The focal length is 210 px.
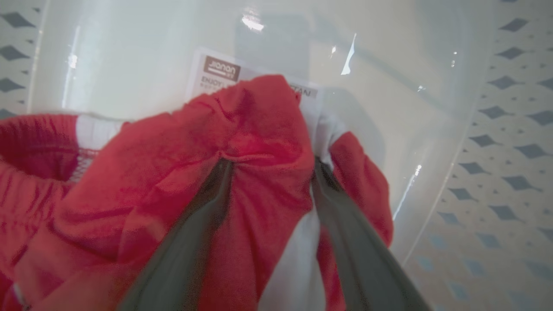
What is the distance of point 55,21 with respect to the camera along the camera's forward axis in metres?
0.090

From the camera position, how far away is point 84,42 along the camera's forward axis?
9.9 centimetres

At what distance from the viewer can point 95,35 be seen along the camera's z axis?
3.90 inches

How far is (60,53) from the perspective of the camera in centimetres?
9.6

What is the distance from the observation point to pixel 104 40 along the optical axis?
10.0 centimetres

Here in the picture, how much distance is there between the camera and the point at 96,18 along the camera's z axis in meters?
0.097

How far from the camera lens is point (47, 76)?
0.096m
